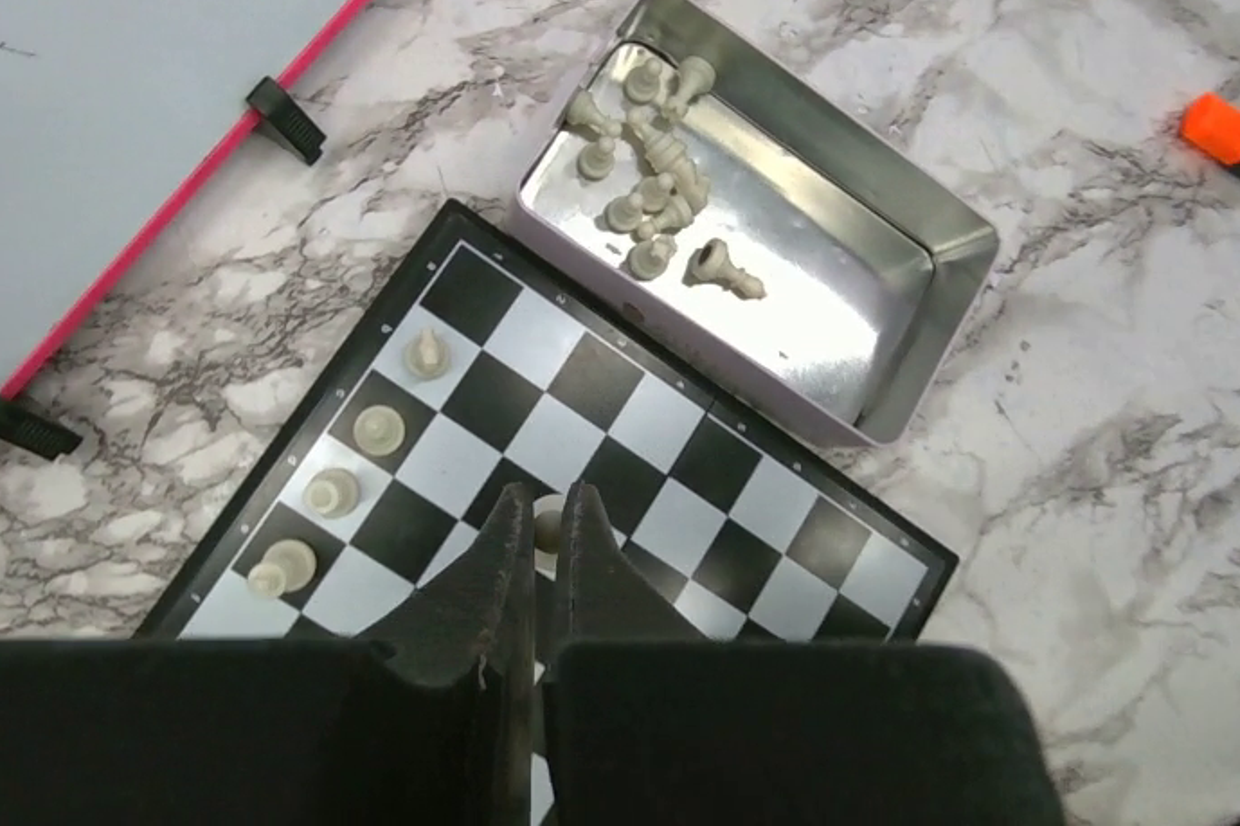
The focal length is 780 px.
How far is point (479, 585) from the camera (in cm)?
9.4
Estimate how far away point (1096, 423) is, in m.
0.401
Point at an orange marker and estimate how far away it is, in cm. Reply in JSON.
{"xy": [1222, 132], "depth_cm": 41.1}
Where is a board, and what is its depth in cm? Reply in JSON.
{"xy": [566, 404], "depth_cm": 32.9}
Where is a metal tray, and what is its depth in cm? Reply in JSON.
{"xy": [868, 249], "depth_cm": 37.6}
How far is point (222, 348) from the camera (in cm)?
31.8
